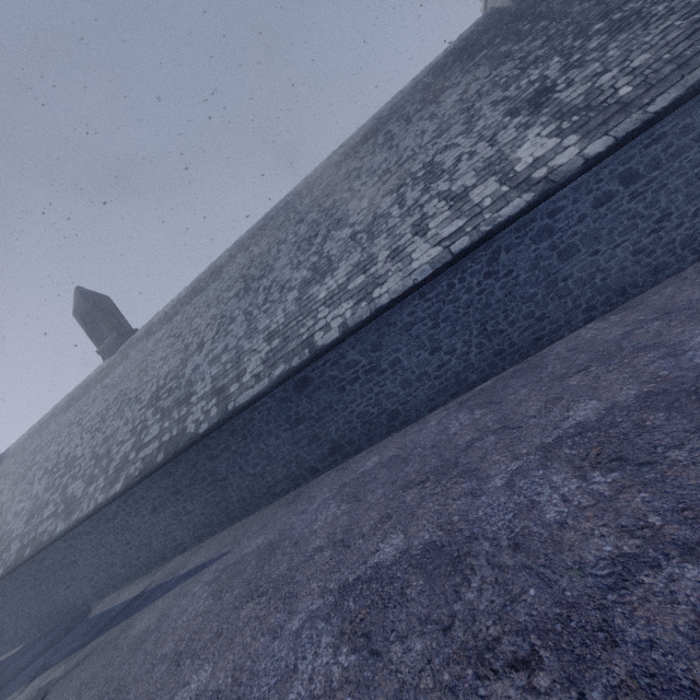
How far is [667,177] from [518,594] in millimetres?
8034

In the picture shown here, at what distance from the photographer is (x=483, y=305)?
7.94m

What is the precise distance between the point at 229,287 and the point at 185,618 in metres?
10.8

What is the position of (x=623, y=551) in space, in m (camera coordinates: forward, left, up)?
(2.91, -2.28, -1.68)

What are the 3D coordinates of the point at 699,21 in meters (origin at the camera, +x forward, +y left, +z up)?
(6.84, -6.83, 6.42)

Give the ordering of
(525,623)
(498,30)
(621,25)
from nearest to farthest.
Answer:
(525,623) → (621,25) → (498,30)

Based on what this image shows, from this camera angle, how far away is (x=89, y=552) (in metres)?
12.5

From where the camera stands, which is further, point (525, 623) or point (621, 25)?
point (621, 25)

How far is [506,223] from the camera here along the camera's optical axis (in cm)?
736

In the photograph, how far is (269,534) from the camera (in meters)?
8.23

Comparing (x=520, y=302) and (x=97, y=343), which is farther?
(x=97, y=343)

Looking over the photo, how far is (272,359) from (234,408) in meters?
1.73

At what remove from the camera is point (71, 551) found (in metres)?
12.7

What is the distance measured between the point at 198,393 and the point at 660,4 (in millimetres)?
15135

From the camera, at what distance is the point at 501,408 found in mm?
6566

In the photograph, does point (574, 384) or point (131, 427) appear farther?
point (131, 427)

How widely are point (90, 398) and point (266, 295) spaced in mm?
12898

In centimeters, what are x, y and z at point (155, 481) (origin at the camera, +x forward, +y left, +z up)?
(1116, 619, -420)

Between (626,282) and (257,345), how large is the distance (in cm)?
926

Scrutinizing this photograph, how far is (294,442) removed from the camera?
975cm

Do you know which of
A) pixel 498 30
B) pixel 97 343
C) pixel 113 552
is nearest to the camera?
pixel 498 30

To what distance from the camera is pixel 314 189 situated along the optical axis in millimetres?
13711

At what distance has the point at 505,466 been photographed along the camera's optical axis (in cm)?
492
